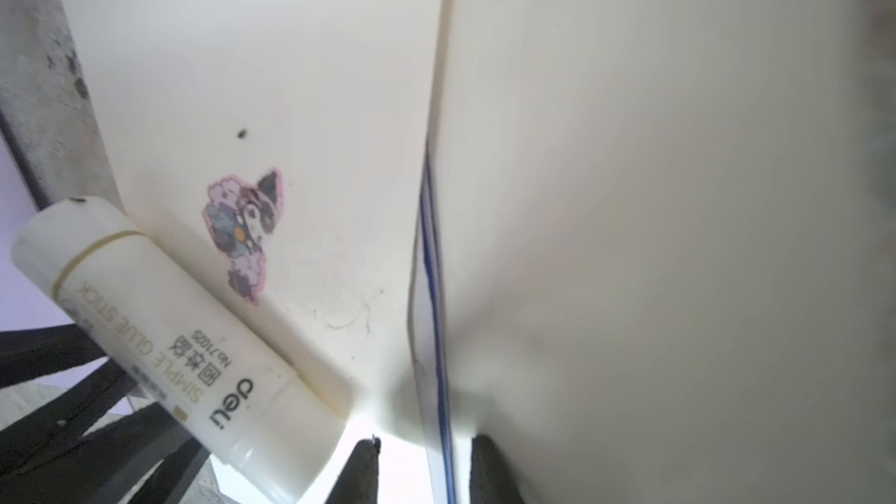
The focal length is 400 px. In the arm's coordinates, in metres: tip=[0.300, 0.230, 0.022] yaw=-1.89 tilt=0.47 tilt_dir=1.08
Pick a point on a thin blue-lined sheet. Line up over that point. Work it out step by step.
Thin blue-lined sheet: at (437, 344)
Going straight down, the gripper lands at: (425, 435)
Error right in the image ≈ 0.003 m
Error up in the image ≈ 0.027 m
Image right, in the arm's axes = (cos(yaw), sin(yaw)) = (cos(-1.89), sin(-1.89)) = (-0.314, -0.949)
Image up, in the arm's axes = (-sin(yaw), cos(yaw)) = (0.949, -0.314)
Move = error right × image right + error up × image up = 0.003 × (-0.314, -0.949) + 0.027 × (0.949, -0.314) = (0.025, -0.011) m
Goal = tip + move = (0.300, 0.230) + (0.025, -0.011) = (0.325, 0.219) m
Length of the move = √(0.025² + (-0.011)²) = 0.027 m
Already lined up (within 0.02 m)? 0.027 ≥ 0.02, so no
